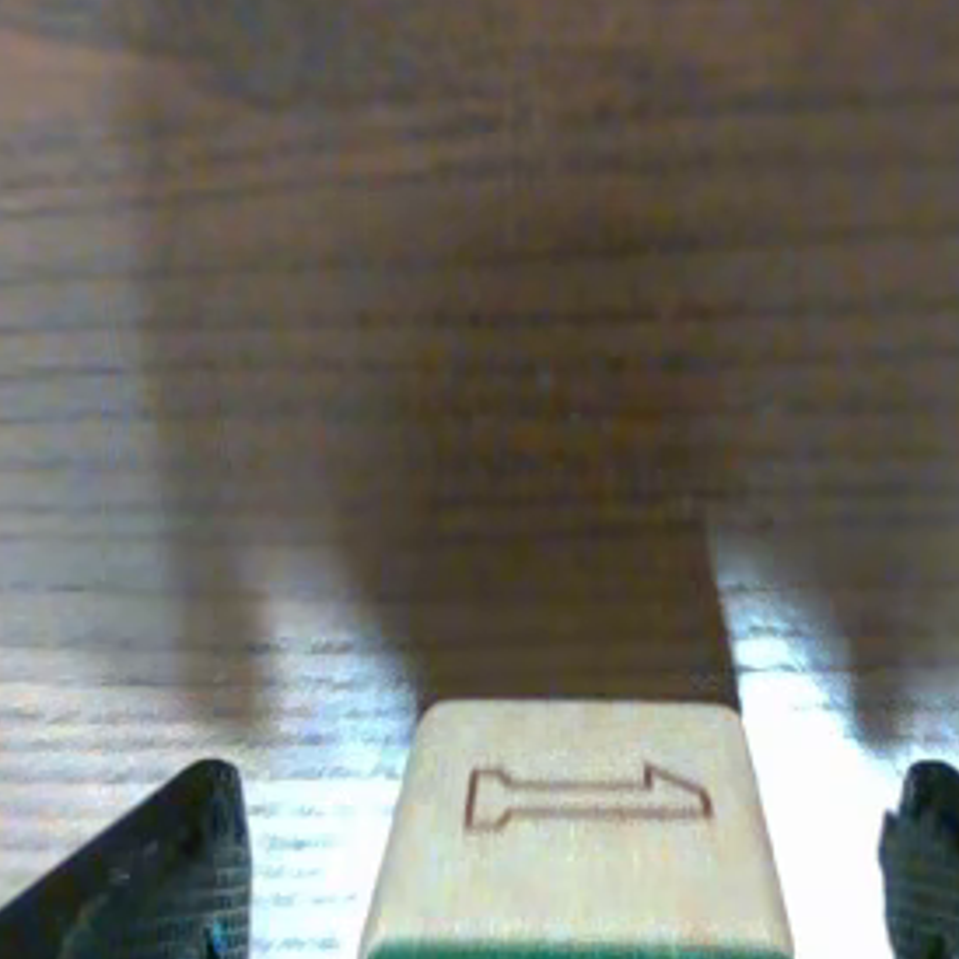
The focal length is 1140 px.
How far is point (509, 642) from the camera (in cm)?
10.1
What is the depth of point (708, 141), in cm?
8.8
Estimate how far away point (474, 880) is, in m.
0.080
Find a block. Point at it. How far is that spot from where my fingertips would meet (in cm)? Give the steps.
Where the fingertips would meet: at (546, 830), depth: about 9.5 cm
Block: at (575, 932), depth: about 7.5 cm
Forward = object depth - fingertip depth = 7.5 - 9.5 = -2.0 cm
Right of the fingertips: about 0.2 cm
Down from the fingertips: about 0.0 cm
Straight-line distance = sqrt(forward^2 + right^2 + down^2) = sqrt((-2.0)^2 + 0.2^2 + 0.0^2) = 2.0 cm
